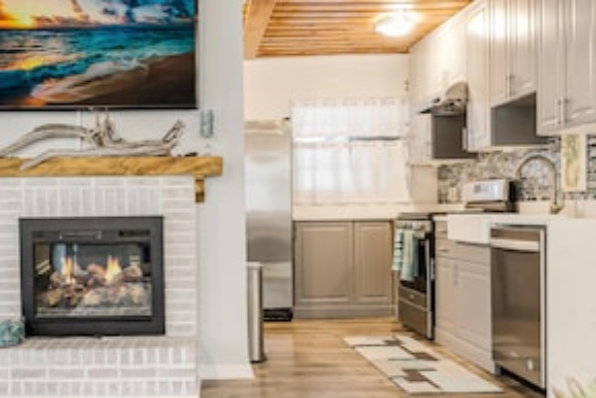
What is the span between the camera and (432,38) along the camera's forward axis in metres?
6.94

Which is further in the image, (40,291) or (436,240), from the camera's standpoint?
(436,240)

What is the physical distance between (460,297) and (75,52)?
3.07 metres

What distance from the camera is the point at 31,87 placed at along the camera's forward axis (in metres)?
4.36

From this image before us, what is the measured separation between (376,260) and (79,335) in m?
3.72

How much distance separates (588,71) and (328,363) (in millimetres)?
2352

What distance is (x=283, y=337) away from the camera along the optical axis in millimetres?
6149

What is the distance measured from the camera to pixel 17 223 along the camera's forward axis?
4.31 metres

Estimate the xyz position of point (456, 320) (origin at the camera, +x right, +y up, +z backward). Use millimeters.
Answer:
(1099, -866, -5405)

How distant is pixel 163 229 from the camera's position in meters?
4.44

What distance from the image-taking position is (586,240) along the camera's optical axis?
3.96 meters

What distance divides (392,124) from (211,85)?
3455mm

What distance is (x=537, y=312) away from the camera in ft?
13.5

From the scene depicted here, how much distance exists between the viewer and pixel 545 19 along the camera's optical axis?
15.5 feet

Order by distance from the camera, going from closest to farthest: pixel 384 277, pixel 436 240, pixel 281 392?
pixel 281 392
pixel 436 240
pixel 384 277

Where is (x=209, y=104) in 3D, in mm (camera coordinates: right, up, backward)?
(-561, 589, -4598)

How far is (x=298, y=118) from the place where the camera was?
7.66 m

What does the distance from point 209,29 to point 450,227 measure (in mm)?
2201

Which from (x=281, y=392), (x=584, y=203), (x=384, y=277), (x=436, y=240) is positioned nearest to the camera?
(x=281, y=392)

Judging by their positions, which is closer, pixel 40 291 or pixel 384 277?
pixel 40 291

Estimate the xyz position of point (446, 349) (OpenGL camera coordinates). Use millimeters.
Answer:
(1069, -1112, -5598)

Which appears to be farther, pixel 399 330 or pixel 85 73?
pixel 399 330

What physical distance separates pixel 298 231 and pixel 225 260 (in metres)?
2.78
